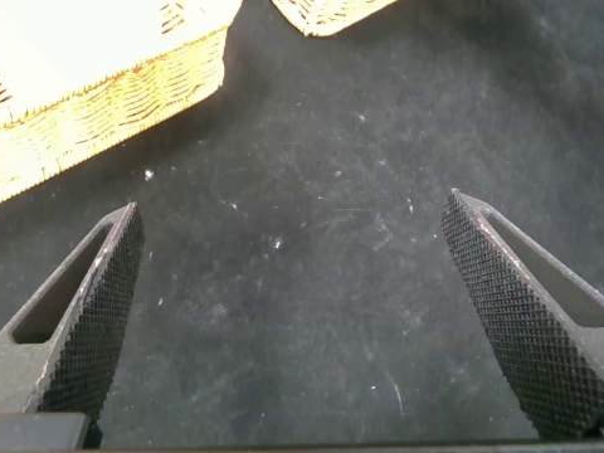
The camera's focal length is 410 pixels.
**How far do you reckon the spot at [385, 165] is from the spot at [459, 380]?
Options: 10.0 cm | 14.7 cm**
14.7 cm

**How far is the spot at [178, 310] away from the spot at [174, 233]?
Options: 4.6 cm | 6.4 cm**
4.6 cm

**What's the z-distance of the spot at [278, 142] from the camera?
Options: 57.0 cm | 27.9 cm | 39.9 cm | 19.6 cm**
27.9 cm

